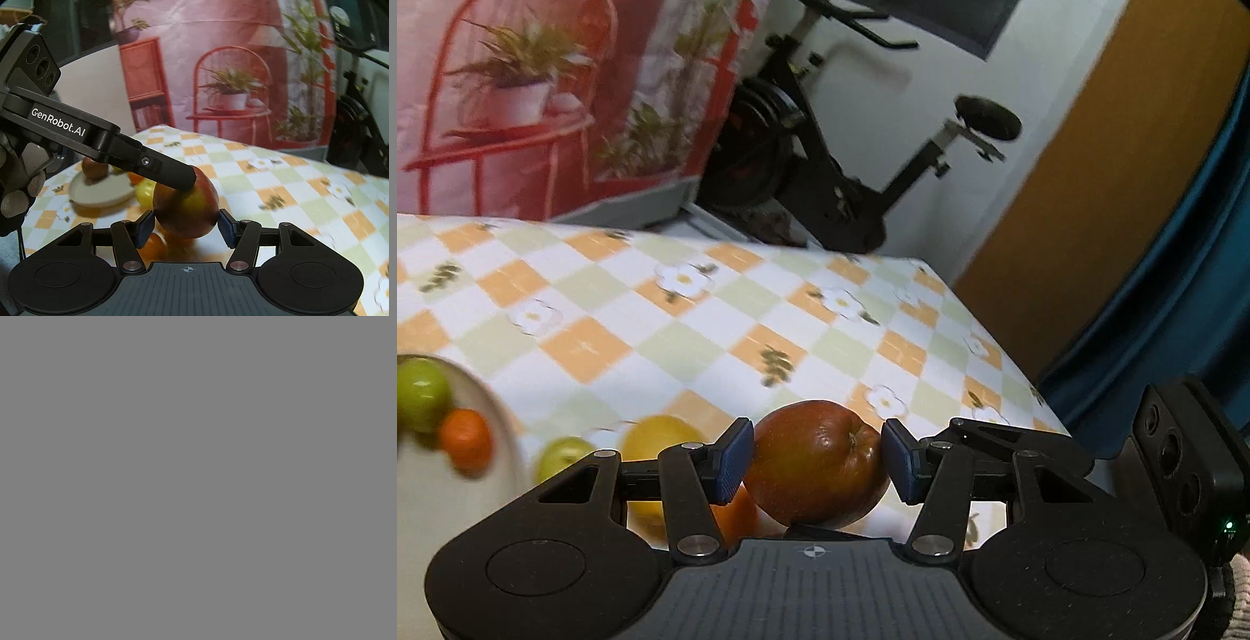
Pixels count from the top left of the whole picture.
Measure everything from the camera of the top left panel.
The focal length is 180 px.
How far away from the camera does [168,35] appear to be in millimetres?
678

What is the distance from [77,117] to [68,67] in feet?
4.625

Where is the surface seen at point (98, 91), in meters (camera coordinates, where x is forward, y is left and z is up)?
(1.078, 0.608, 0.545)

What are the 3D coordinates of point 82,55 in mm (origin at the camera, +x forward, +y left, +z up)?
(988, 769, 856)

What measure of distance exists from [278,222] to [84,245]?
24.2 centimetres

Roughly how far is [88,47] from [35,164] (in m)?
1.475

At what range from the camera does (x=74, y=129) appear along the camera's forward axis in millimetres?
70

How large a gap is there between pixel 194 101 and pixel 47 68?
802 millimetres

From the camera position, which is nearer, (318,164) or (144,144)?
(318,164)

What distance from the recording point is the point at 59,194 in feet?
1.187

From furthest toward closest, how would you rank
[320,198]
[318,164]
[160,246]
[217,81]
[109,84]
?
1. [109,84]
2. [217,81]
3. [318,164]
4. [320,198]
5. [160,246]

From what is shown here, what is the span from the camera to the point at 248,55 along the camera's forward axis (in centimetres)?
72.9

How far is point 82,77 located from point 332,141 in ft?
5.990

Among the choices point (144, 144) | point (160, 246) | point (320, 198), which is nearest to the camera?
point (160, 246)

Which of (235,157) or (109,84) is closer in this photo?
(235,157)

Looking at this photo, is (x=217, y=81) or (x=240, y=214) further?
(x=217, y=81)

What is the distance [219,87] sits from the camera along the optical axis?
822mm

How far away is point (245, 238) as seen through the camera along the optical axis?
0.077 meters

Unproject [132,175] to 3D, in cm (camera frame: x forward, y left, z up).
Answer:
(34.1, 10.4, -1.1)

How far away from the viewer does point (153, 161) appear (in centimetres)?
10.8

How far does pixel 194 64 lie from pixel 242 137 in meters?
0.468

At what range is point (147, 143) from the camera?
556mm

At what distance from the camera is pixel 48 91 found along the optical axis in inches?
5.38
